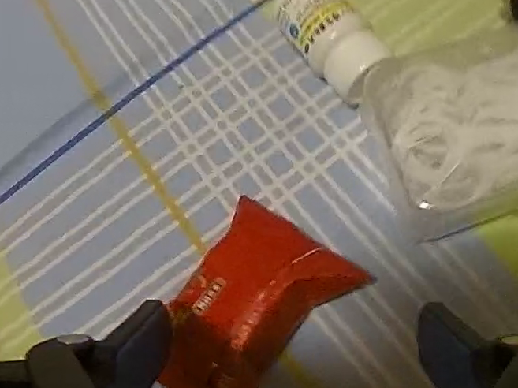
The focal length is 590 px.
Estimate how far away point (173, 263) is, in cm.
20.3
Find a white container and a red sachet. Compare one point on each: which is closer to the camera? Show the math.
White container: pixel (324, 28), depth: about 20.4 cm
Red sachet: pixel (266, 274), depth: about 17.8 cm
Depths: 17.8 < 20.4
Answer: red sachet
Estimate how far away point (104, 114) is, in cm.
22.9
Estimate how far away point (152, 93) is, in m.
0.230
